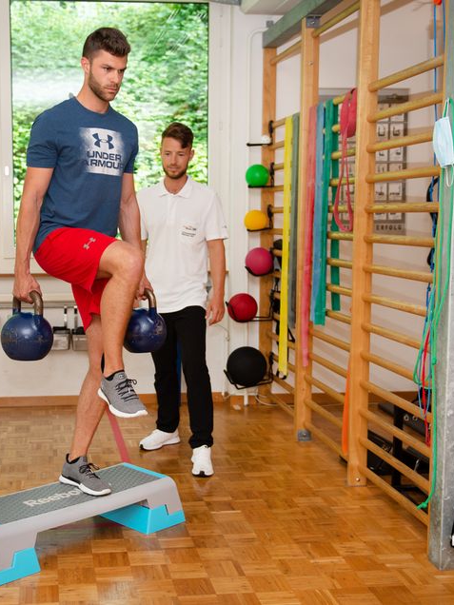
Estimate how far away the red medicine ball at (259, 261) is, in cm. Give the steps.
Endpoints: (259, 246), (259, 276)
Physical size ~ 18.2 cm
Size in pixels = 276 - 246 = 30 px
Focal length ~ 810 px
Depth = focal length * physical size / size in pixels = 810 * 18.2 / 30 = 491.4 cm
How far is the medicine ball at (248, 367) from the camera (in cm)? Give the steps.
Endpoints: (224, 370), (267, 370)
Physical size ~ 24.9 cm
Size in pixels = 267 - 224 = 43 px
Depth = focal length * physical size / size in pixels = 810 * 24.9 / 43 = 469.0 cm
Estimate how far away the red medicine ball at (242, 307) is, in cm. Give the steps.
Endpoints: (226, 307), (258, 307)
Physical size ~ 18.7 cm
Size in pixels = 258 - 226 = 32 px
Depth = focal length * physical size / size in pixels = 810 * 18.7 / 32 = 473.3 cm
